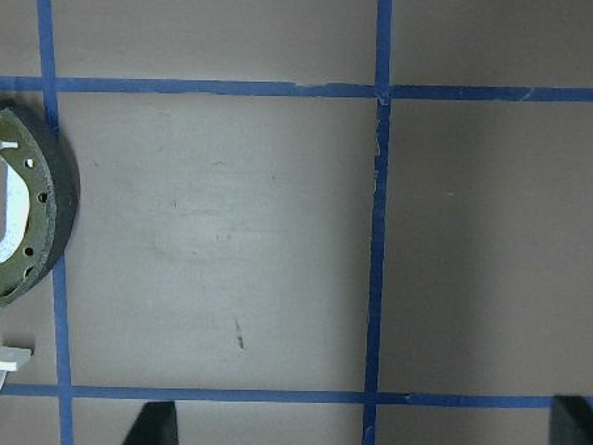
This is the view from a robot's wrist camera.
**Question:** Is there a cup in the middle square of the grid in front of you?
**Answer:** No, no cup there.

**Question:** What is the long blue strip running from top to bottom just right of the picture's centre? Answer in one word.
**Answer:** Tape

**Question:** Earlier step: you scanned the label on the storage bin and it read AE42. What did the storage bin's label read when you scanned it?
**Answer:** The storage bin's label read AE42.

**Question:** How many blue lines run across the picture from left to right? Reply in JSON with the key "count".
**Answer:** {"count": 2}

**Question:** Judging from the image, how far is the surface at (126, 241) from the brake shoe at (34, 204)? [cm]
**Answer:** It comes to 6.9 centimetres.

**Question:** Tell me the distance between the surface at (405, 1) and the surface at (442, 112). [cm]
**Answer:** 8.2 centimetres or so.

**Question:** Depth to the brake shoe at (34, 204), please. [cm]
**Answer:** Maybe 44.0 centimetres.

